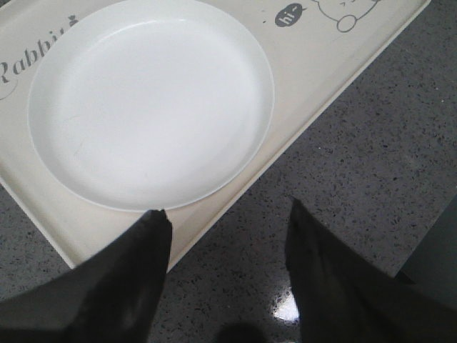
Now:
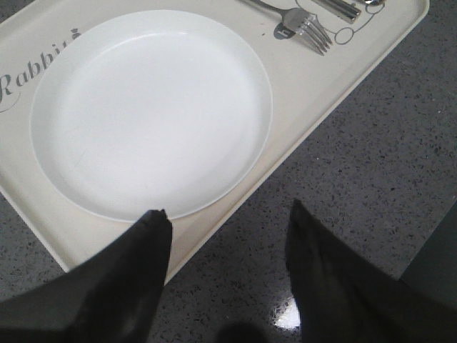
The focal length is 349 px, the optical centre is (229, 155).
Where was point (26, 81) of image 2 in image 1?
[23, 69]
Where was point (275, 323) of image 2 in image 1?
[277, 312]
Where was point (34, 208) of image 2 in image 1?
[33, 197]
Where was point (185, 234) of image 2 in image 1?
[186, 223]
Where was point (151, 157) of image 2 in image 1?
[150, 146]
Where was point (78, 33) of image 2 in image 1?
[76, 20]
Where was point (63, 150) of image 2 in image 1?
[62, 139]
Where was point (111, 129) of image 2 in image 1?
[110, 118]
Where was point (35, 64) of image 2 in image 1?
[32, 52]
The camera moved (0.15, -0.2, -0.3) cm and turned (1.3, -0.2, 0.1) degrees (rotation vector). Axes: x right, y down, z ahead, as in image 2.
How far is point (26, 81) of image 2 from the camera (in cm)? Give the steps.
Same point in image 1: (23, 69)
Lens distortion: small
With the camera's turn undone = (23, 69) rotated by (-1.3, 0.2, -0.1) degrees = (26, 78)
Disparity in y = 78 − 81 = -3 px, too small to triangulate
Depth ≈ 30.1 cm
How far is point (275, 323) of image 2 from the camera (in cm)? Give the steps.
Same point in image 1: (277, 312)
Lens distortion: small
With the camera's turn undone = (277, 312) rotated by (-1.3, 0.2, -0.1) degrees = (279, 322)
Disparity in x = 279 − 275 = 4 px, too small to triangulate
Depth ≈ 22.7 cm
